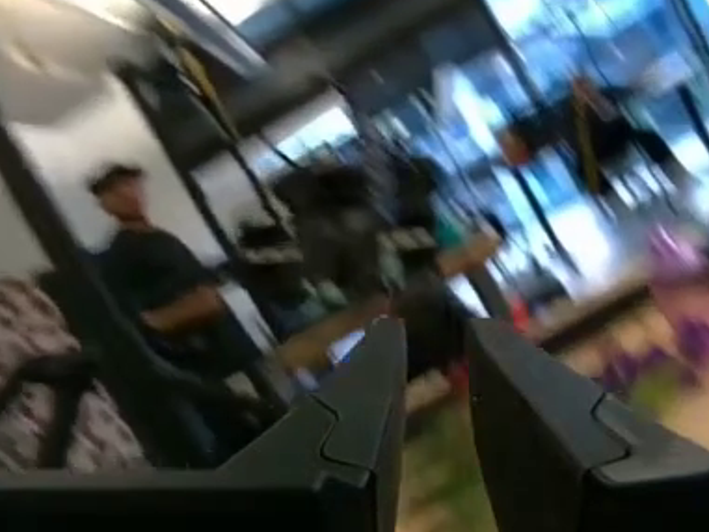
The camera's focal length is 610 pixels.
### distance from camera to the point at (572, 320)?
0.74 m

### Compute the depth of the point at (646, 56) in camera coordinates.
3.61 m

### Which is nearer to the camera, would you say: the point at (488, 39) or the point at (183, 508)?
the point at (183, 508)

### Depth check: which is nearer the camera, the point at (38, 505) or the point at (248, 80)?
the point at (38, 505)

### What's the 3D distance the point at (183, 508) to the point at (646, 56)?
4.23 m

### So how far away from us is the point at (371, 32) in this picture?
3.84 m

